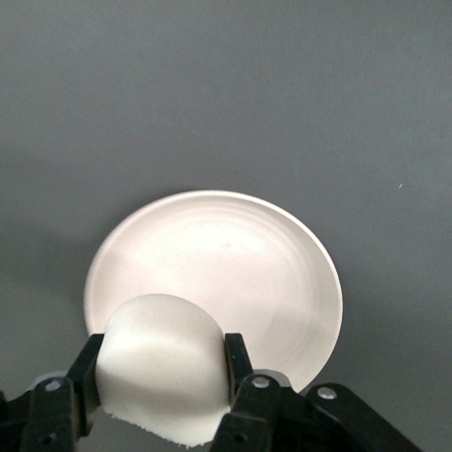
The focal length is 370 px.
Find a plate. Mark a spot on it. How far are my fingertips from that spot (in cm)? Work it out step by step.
Where the fingertips would meet: pixel (167, 368), depth ~ 16.4 cm
Plate: pixel (228, 251), depth ~ 28.7 cm
Ahead = object depth - fingertip depth = 28.7 - 16.4 = 12.3 cm
Right of the fingertips ~ 4.0 cm
Down from the fingertips ~ -4.5 cm
Total distance = sqrt(ahead**2 + right**2 + down**2) = sqrt(12.3**2 + 4.0**2 + (-4.5)**2) = 13.7 cm
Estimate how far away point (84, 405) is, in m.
0.123
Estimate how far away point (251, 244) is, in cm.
28.4
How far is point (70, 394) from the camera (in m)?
0.112
